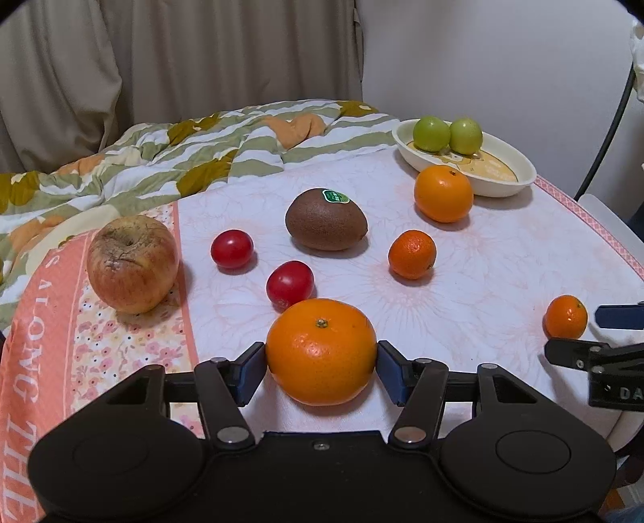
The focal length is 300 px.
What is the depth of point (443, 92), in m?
0.880
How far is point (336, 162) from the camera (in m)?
0.351
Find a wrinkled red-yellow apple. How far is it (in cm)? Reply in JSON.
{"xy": [133, 264], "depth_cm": 16.4}
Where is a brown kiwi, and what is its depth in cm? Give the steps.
Position in the image: (326, 219)
Endpoints: (287, 209), (366, 234)
Span in pixels = √((366 − 287)² + (234 − 209)²) = 83 px
Physical span ≈ 6.4 cm
Depth = focal length × physical span / span in pixels = 300 × 6.4 / 83 = 23.1 cm
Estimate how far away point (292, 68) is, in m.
1.203
